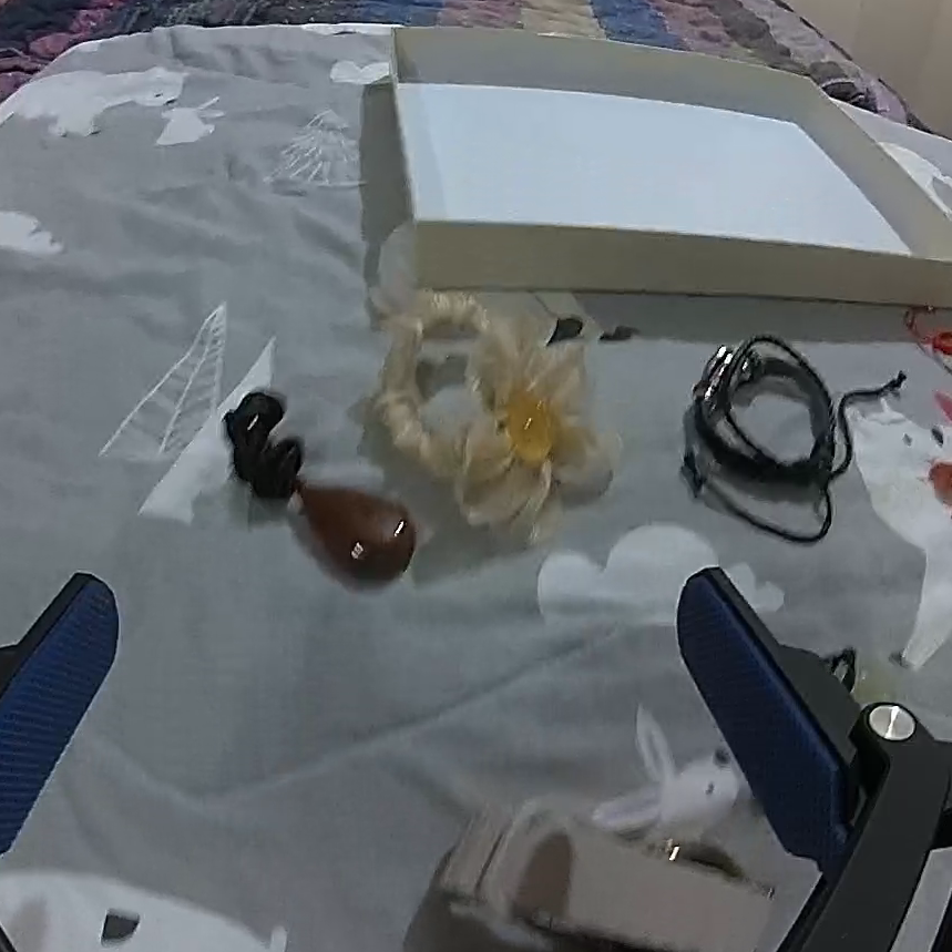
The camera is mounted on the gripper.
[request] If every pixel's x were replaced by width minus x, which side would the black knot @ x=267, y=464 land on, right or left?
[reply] right
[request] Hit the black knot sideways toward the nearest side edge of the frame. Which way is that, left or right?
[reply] left
